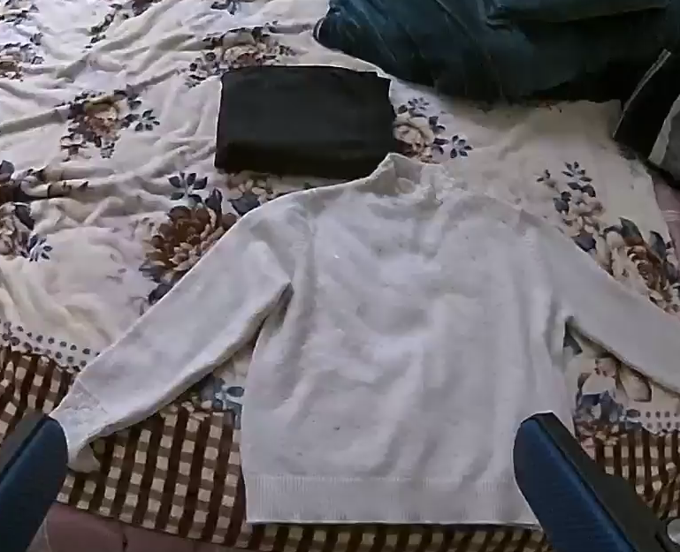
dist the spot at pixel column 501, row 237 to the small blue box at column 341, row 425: Not visible
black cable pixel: No black cable in view
the folded black garment range from camera: 85.0 centimeters
the white knitted sweater at column 400, row 329 camera distance: 72.4 centimeters
